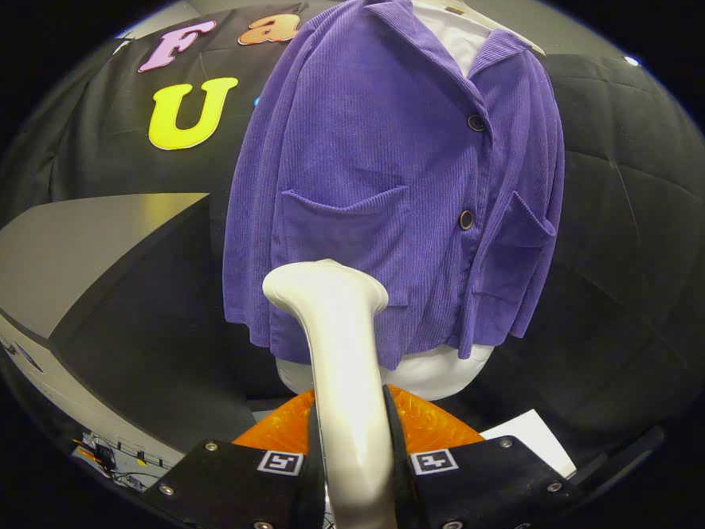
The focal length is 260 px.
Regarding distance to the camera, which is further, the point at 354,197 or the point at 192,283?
the point at 192,283

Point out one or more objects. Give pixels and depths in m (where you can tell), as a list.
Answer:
- white shirt (452, 32)
- purple corduroy jacket (389, 187): 0.254 m
- white hanger (436, 0)
- white garment steamer (337, 338): 0.134 m
- grey table (78, 251)
- white sheet (540, 442)

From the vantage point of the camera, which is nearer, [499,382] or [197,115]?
[197,115]

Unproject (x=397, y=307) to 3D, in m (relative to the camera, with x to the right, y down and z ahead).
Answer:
(0.053, 0.056, 0.295)

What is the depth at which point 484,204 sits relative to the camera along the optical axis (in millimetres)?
253

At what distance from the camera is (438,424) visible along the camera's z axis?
0.087 metres

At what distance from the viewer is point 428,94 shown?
0.208m

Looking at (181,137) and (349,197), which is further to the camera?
(181,137)

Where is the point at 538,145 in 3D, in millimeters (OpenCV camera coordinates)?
(228, -175, 230)

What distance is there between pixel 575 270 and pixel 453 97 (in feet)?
2.165

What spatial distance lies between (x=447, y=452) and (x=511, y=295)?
0.325m

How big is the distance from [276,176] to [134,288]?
183mm

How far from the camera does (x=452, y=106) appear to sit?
21.3 cm

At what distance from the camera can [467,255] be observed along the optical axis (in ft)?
0.909

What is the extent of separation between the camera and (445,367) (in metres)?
0.371

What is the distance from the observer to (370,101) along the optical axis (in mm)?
216

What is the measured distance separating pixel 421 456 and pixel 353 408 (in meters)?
0.047

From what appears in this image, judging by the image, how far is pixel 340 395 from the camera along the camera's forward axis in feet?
0.353
